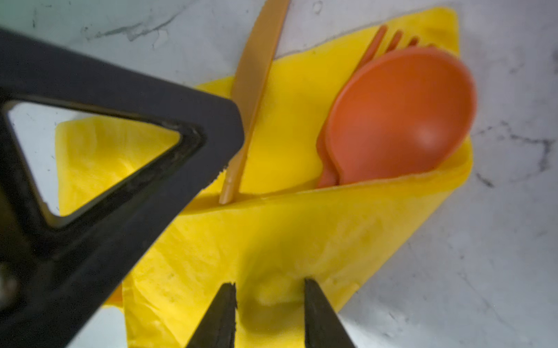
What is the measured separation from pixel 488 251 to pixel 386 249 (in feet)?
0.123

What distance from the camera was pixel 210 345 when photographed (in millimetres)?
64

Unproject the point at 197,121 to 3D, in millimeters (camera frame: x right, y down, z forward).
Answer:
(-24, -15, 66)

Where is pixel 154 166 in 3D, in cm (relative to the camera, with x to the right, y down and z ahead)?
(-3.9, -0.2, 7.1)

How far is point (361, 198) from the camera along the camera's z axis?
8.3 centimetres

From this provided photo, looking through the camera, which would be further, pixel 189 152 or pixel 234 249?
pixel 234 249

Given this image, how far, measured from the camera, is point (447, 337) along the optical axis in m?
0.100

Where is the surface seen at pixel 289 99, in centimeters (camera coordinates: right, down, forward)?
(0.4, -2.9, 9.6)

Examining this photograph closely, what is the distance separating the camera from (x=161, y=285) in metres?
0.108

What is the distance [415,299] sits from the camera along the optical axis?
10.0cm

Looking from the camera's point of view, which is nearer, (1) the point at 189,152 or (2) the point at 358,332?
(1) the point at 189,152

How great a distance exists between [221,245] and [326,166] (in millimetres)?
56

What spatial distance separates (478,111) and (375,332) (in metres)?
0.092

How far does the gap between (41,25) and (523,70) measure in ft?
0.768

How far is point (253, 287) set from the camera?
0.101m

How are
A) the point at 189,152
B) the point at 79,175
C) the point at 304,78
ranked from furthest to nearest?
the point at 79,175 > the point at 304,78 > the point at 189,152

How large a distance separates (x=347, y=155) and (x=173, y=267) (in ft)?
0.292

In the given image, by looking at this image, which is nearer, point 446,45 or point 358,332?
point 446,45

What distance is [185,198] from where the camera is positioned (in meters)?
0.066

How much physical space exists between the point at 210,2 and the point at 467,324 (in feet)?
0.538

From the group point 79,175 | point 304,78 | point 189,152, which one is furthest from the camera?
point 79,175

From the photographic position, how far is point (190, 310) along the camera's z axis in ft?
0.357

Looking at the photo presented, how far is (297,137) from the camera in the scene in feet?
0.321
